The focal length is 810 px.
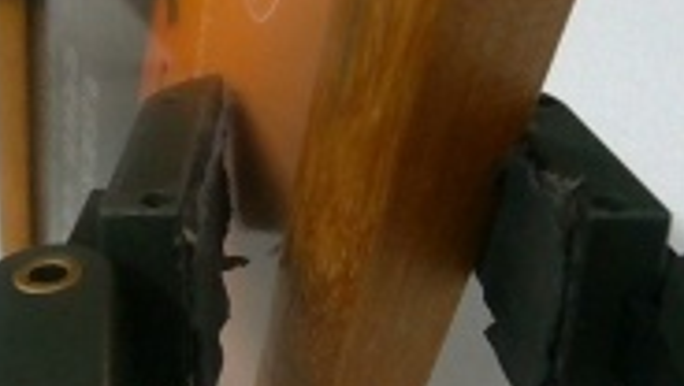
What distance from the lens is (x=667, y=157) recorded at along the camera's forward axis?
22.6cm

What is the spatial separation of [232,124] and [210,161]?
0.011m

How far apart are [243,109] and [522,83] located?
1.20 inches

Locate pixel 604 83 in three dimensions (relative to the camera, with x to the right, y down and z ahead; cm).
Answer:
(7.7, -3.3, 24.6)

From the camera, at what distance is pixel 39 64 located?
0.159 metres

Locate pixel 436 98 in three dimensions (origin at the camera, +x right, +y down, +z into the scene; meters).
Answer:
(0.008, -0.008, 0.070)

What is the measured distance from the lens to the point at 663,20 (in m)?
0.260

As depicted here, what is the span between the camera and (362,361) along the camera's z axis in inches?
3.45

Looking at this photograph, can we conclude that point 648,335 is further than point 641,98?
No

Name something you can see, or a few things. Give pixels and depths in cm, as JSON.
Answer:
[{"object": "wooden rail", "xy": [444, 38], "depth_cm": 6.6}]

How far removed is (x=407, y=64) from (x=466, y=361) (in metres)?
0.140

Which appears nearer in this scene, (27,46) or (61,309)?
(61,309)

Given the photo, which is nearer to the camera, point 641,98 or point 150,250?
point 150,250

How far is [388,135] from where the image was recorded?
0.070 meters

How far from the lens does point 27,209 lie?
0.183 m

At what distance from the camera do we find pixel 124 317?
0.070 m

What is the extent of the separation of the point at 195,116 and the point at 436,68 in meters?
0.030

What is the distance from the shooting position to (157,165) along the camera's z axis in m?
0.078
